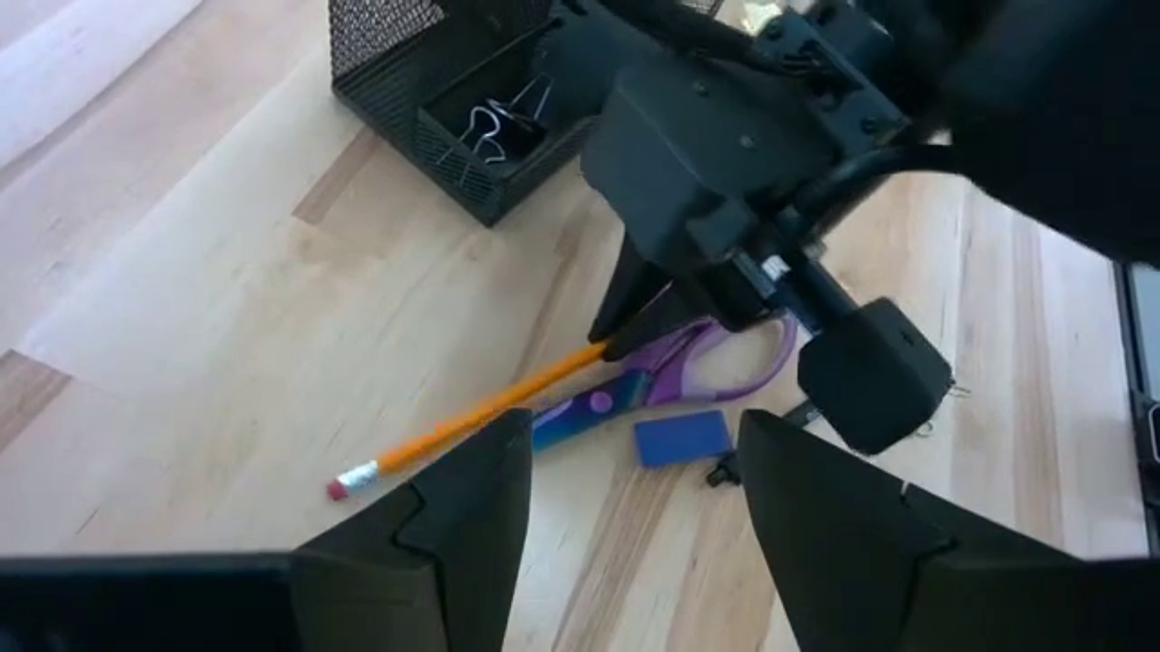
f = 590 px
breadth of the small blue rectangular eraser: 2.1 cm
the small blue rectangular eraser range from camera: 26.7 cm
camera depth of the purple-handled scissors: 29.1 cm
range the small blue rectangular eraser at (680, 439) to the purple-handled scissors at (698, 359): 4.5 cm
